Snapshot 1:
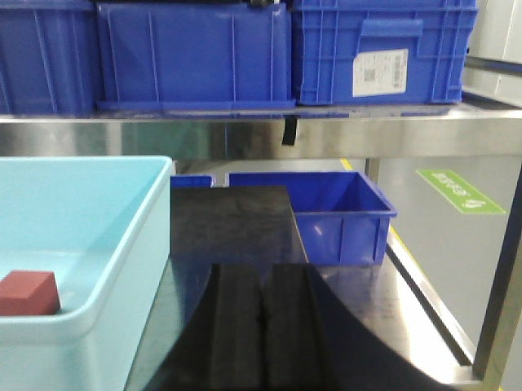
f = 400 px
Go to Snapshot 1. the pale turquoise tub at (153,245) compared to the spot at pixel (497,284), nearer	pale turquoise tub at (153,245)
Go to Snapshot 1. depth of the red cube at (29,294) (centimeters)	29.4
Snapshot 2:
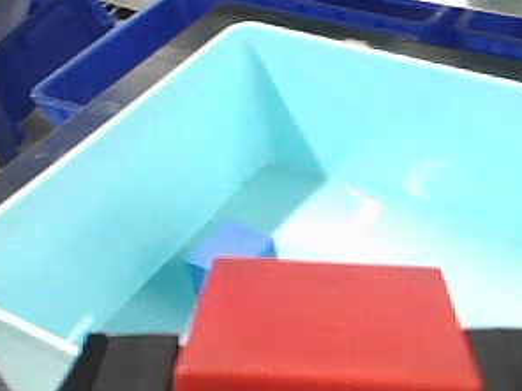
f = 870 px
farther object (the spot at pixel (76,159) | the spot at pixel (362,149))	spot at pixel (362,149)
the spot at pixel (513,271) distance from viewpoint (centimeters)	46.2
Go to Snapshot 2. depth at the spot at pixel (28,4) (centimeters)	166.5
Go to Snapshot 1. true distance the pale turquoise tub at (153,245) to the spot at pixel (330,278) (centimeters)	83.0
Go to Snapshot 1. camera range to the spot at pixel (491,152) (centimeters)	59.1
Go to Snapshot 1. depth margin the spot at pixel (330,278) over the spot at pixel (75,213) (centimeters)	68.7
